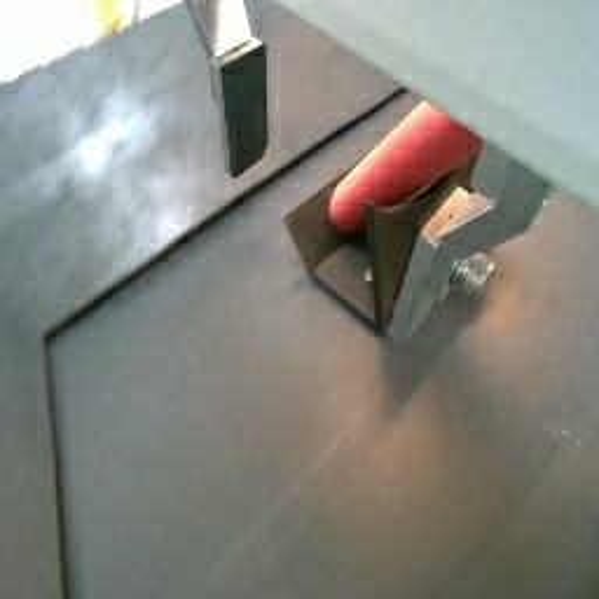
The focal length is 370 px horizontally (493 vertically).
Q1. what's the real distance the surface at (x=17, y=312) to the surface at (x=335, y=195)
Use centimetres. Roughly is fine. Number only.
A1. 30

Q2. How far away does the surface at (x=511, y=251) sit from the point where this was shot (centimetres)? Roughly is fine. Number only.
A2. 26

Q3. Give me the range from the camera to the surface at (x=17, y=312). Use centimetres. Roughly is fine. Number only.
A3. 33

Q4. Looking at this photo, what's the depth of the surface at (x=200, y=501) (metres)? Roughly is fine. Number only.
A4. 0.20

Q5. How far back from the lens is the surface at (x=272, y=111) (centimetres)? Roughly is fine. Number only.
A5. 43

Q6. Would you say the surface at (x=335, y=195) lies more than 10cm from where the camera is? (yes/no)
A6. yes

